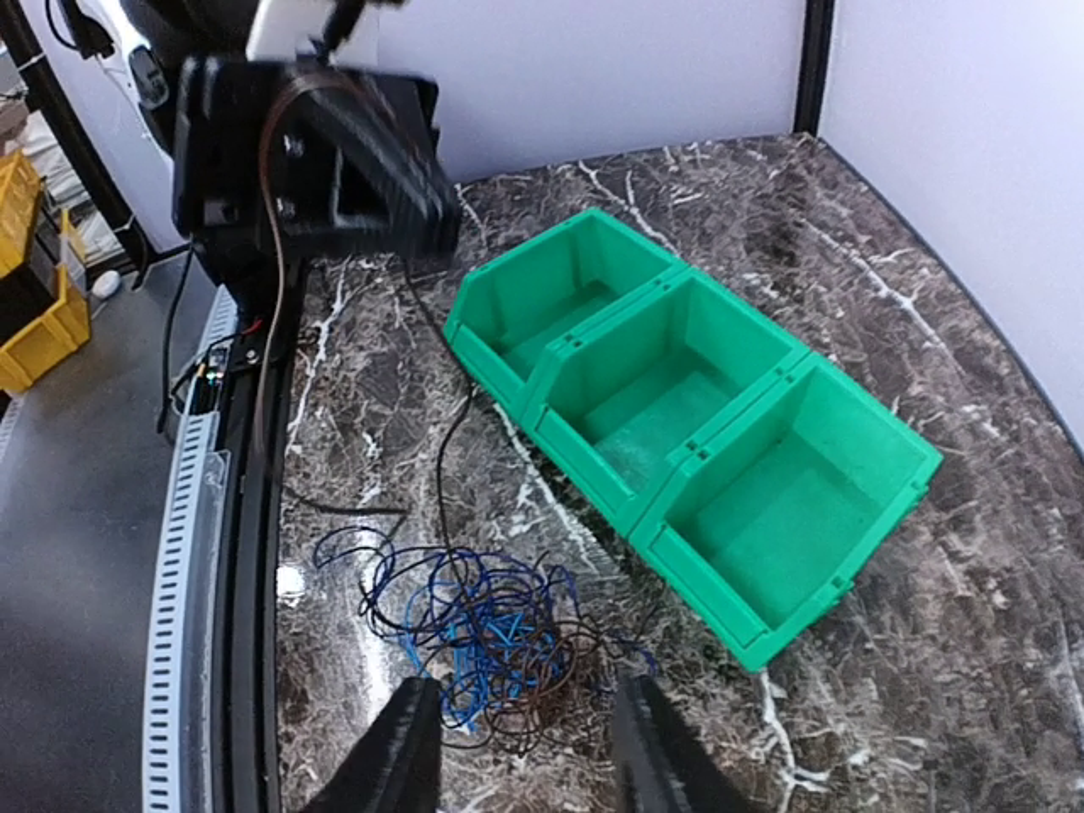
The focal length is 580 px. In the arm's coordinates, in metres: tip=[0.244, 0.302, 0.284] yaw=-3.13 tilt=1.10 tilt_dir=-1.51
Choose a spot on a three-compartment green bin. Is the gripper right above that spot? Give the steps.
Three-compartment green bin: at (757, 515)
Going straight down, the gripper lands at: (572, 764)
Error right in the picture ≈ 0.139 m
Error up in the picture ≈ 0.160 m
Picture right, in the arm's axes = (cos(yaw), sin(yaw)) = (cos(-3.13), sin(-3.13)) = (-1.000, -0.012)
Picture up, in the arm's axes = (-sin(yaw), cos(yaw)) = (0.012, -1.000)
Move = error right · picture right + error up · picture up = 0.139 · (-1.000, -0.012) + 0.160 · (0.012, -1.000) = (-0.137, -0.162) m
New position = tip + move = (0.244, 0.302) + (-0.137, -0.162) = (0.107, 0.140) m
Length of the move = √((-0.137)² + (-0.162)²) = 0.212 m
Lined up (within 0.02 m)? 0.212 ≥ 0.02, so no
